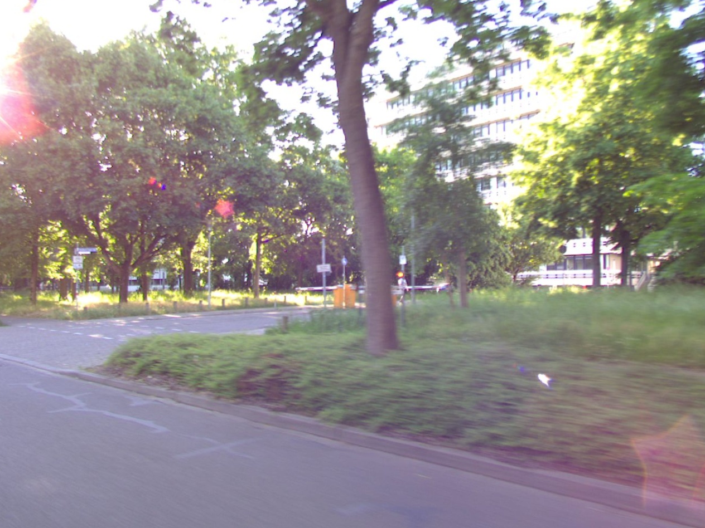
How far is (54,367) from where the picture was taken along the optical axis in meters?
10.8

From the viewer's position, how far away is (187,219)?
1003 inches

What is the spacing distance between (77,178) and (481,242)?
16207 millimetres

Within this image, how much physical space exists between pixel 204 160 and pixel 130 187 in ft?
18.3

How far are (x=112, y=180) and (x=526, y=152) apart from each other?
17497mm

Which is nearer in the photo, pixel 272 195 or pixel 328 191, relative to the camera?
pixel 272 195

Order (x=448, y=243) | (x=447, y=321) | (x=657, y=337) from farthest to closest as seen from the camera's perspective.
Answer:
(x=448, y=243) > (x=447, y=321) > (x=657, y=337)

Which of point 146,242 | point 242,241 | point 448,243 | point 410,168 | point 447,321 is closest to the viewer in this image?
point 447,321

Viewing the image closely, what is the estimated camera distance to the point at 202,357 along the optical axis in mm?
8444

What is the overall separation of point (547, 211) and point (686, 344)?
1432 centimetres

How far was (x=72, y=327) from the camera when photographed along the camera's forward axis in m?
20.7

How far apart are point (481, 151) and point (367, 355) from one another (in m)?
9.10

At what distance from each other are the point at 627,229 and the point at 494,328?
21246 millimetres

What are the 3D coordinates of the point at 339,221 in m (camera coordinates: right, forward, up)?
(-0.85, 37.73, 2.81)

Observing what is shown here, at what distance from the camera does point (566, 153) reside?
22.2 metres

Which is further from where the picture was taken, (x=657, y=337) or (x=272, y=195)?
(x=272, y=195)

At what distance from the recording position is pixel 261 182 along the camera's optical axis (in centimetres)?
2626

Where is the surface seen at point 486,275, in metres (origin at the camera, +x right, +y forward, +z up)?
(10.77, 45.30, -0.96)

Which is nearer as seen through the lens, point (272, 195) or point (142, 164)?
point (142, 164)

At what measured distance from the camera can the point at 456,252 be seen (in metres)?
14.8

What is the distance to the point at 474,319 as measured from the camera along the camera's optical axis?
1293cm

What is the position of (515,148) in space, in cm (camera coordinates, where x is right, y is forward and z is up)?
(401, 1393, 277)

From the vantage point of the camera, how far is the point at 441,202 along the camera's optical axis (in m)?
14.8
